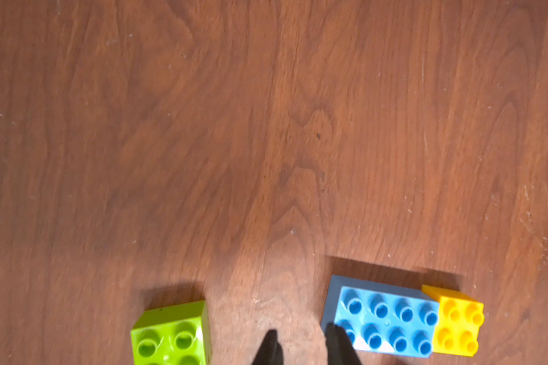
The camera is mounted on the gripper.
Q: How far must the end effector move forward until its tips are level with the lime green brick at (x=169, y=334), in m?
A: 0.023 metres
Q: Is the lime green brick at (x=169, y=334) to the gripper's left or to its right?
A: left
Q: aligned with the blue brick at (x=386, y=315) within 0.03 metres? Write 1 for yes and 0 for no.
A: 0
Q: Along the approach axis only, how far from the fingertips to the blue brick at (x=386, y=315), in m?
A: 0.040 metres
Q: End effector frame, image vertical: up or down toward the lime green brick at (x=169, y=334)?
A: down
